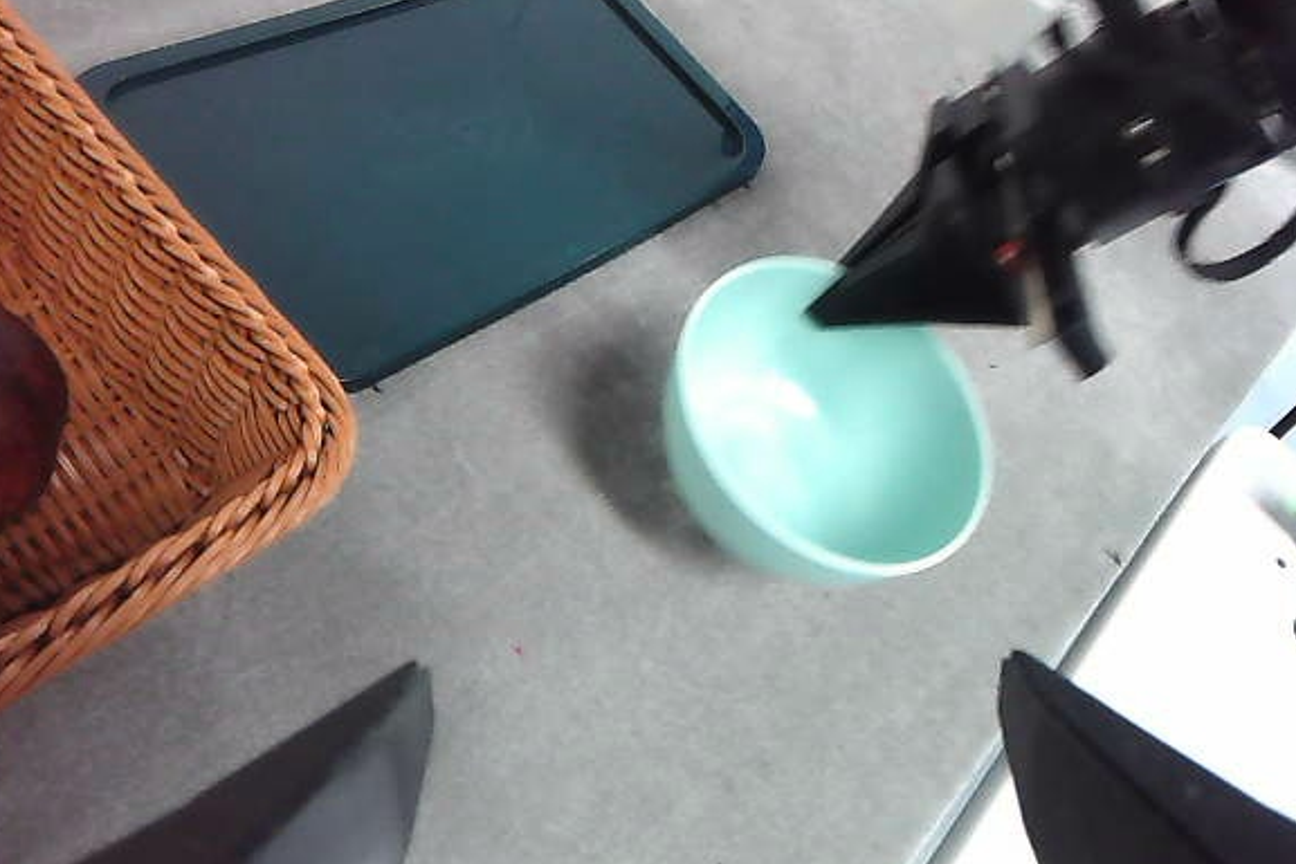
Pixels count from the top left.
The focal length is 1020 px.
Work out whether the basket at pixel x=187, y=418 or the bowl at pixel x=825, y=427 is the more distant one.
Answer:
the bowl
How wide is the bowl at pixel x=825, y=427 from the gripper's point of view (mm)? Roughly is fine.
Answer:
120 mm
